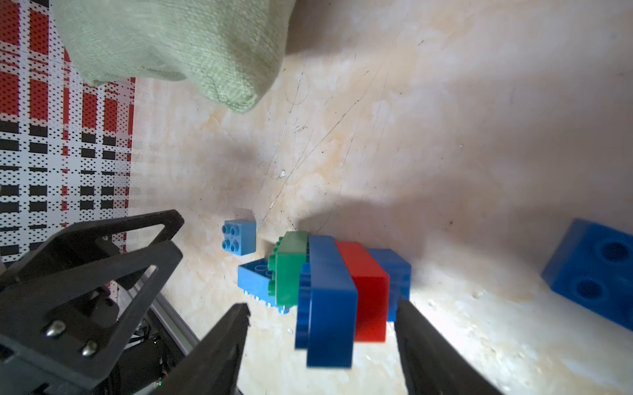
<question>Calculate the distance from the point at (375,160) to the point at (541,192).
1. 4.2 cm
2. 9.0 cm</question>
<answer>2</answer>
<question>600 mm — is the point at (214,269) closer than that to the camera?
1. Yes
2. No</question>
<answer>1</answer>
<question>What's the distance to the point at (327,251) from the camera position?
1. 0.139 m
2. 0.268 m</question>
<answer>1</answer>
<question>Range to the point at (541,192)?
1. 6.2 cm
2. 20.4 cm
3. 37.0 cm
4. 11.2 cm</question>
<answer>4</answer>
